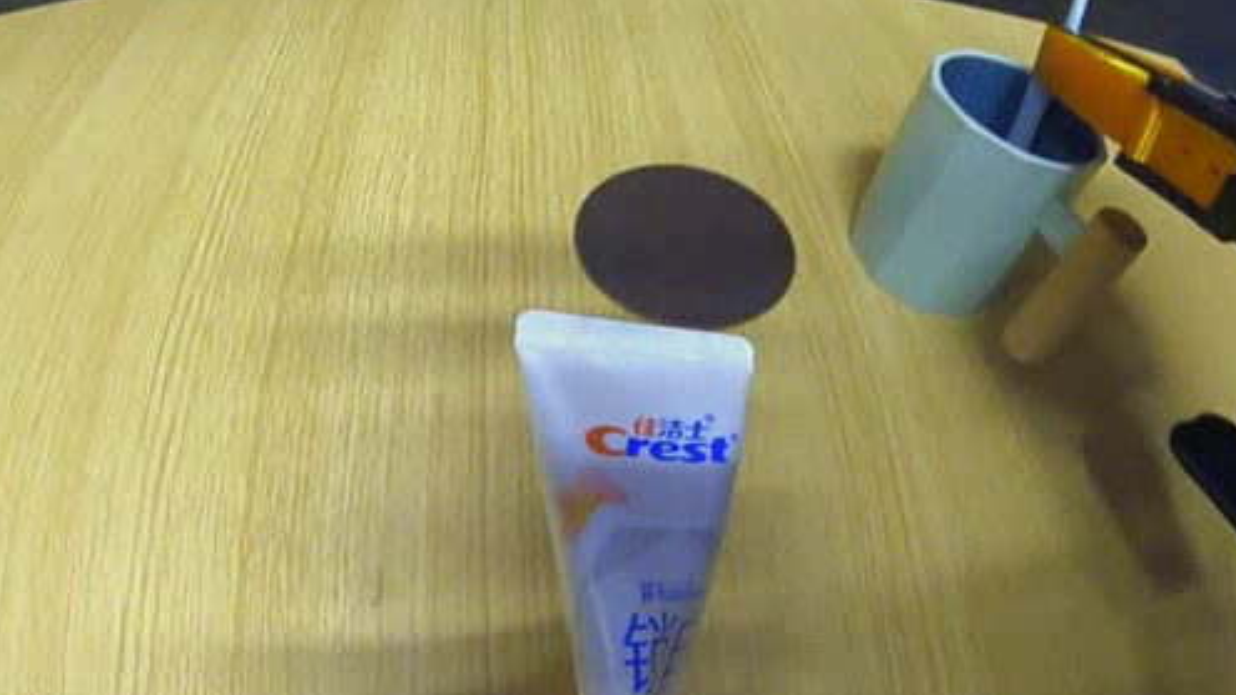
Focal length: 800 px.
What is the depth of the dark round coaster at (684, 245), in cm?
35.7
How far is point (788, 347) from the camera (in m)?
0.322
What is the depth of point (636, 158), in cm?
37.3
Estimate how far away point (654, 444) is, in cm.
11.7
